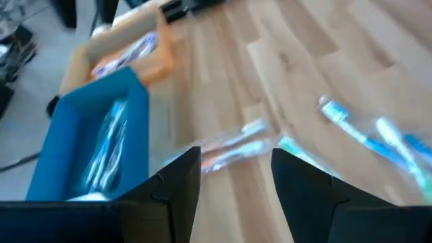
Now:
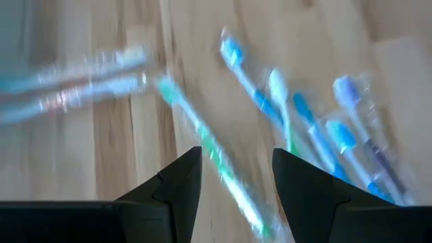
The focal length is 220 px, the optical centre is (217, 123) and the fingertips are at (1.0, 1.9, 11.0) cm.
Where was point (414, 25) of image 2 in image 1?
out of view
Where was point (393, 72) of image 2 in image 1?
out of view
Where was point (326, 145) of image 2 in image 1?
out of view
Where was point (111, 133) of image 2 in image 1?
[246, 187]
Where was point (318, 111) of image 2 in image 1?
out of view
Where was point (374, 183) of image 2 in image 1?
out of view
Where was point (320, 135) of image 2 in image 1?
out of view
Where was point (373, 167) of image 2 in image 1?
out of view
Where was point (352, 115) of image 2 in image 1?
out of view
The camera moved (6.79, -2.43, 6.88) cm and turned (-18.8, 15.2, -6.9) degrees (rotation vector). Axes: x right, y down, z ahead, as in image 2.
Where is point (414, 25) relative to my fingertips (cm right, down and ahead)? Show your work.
In image 1: out of view, so can't triangulate
Depth by eye ≈ 23.1 cm
Right of the camera ≈ 21.0 cm
Down from the camera ≈ -10.4 cm
Offset = (right, down, depth) - fingertips = (21.0, -10.4, 23.1) - (1.0, 1.9, 11.0) = (20.0, -12.3, 12.1) cm
Between the fingers? no
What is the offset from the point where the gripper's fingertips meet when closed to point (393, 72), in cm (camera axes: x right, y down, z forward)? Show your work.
In image 1: out of view, so can't triangulate
Depth by eye ≈ 22.1 cm
Right of the camera ≈ 18.0 cm
Down from the camera ≈ -5.2 cm
Offset = (right, down, depth) - fingertips = (18.0, -5.2, 22.1) - (1.0, 1.9, 11.0) = (17.0, -7.1, 11.1) cm
Between the fingers? no
